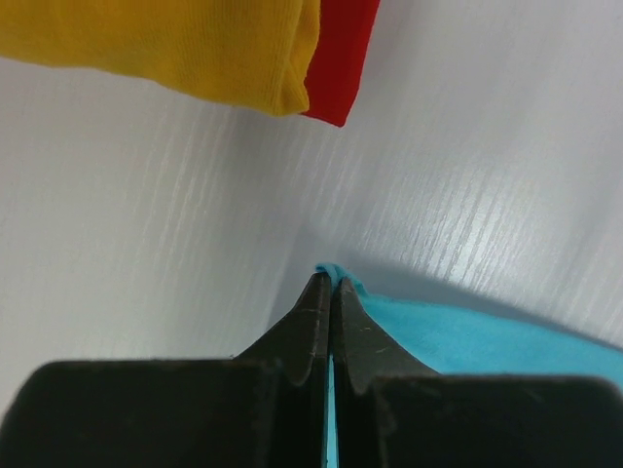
sensor-to-spot at (23, 193) distance - 6 inches
viewer distance to the red t-shirt at (344, 58) - 5 inches
the spot at (136, 286) observed depth - 7 inches
true distance the spot at (298, 152) to the red t-shirt at (344, 58) - 2 inches
